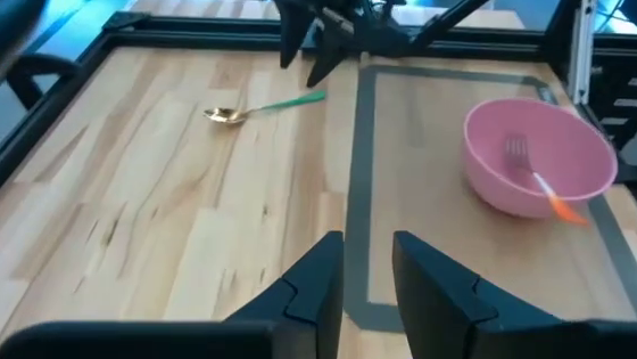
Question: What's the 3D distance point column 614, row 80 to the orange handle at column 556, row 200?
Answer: 0.444 meters.

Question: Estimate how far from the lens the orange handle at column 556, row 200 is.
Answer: 0.320 meters.

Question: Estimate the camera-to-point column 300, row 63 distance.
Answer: 0.603 meters.

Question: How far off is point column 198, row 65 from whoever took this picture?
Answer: 0.603 meters.

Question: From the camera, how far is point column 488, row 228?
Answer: 0.386 meters.

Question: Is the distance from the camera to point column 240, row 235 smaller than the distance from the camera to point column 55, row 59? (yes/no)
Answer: Yes.

